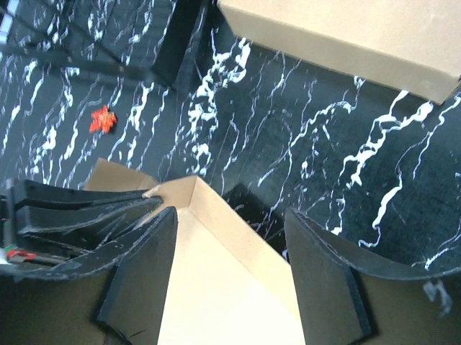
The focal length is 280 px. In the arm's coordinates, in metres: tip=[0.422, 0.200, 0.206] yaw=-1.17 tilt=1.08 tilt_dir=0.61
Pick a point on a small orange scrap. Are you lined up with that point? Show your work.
Small orange scrap: at (104, 118)
Where the gripper would land if lowered straight down: (293, 217)
Error right in the image ~ -0.285 m
Error up in the image ~ 0.159 m
Image right, in the arm's axes = (cos(yaw), sin(yaw)) = (cos(-1.17), sin(-1.17)) = (0.390, -0.921)
Image up, in the arm's axes = (-sin(yaw), cos(yaw)) = (0.921, 0.390)
Move = error right * image right + error up * image up = -0.285 * (0.390, -0.921) + 0.159 * (0.921, 0.390) = (0.035, 0.324) m
New position = tip + move = (0.422, 0.200) + (0.035, 0.324) = (0.457, 0.524) m
Length of the move = sqrt(0.035**2 + 0.324**2) = 0.326 m
Lined up (within 0.02 m)? 0.326 >= 0.02, so no
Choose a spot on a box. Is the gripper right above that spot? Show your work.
Box: at (399, 44)
Where the gripper would land if lowered straight down: (293, 217)
Error right in the image ~ 0.113 m
Error up in the image ~ 0.148 m
Image right, in the arm's axes = (cos(yaw), sin(yaw)) = (cos(-1.17), sin(-1.17)) = (0.390, -0.921)
Image up, in the arm's axes = (-sin(yaw), cos(yaw)) = (0.921, 0.390)
Move = error right * image right + error up * image up = 0.113 * (0.390, -0.921) + 0.148 * (0.921, 0.390) = (0.180, -0.046) m
New position = tip + move = (0.422, 0.200) + (0.180, -0.046) = (0.602, 0.154) m
Length of the move = sqrt(0.180**2 + (-0.046)**2) = 0.186 m
Lined up (within 0.02 m)? 0.186 >= 0.02, so no
